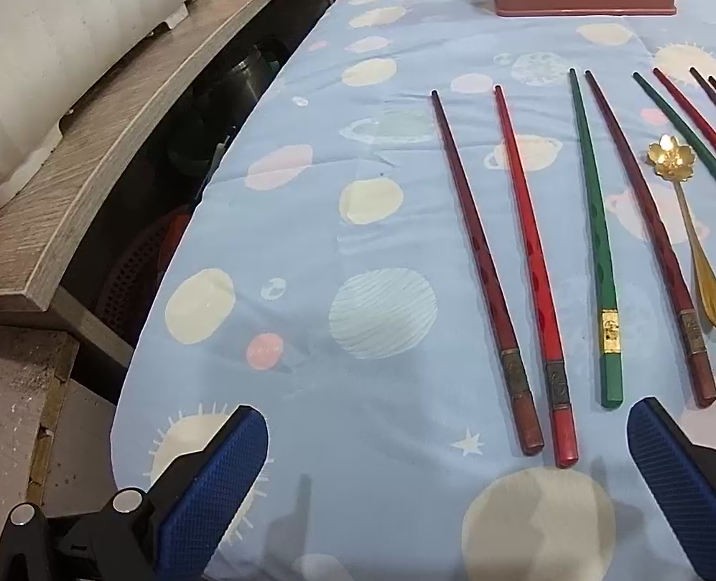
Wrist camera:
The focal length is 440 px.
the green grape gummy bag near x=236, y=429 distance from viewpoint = no green grape gummy bag in view
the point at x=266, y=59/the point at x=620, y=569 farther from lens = the point at x=266, y=59
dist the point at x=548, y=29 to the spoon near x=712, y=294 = 27.9 cm
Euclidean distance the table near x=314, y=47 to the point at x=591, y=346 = 38.7 cm
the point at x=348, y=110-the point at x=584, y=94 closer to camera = the point at x=584, y=94
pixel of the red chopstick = x=538, y=275
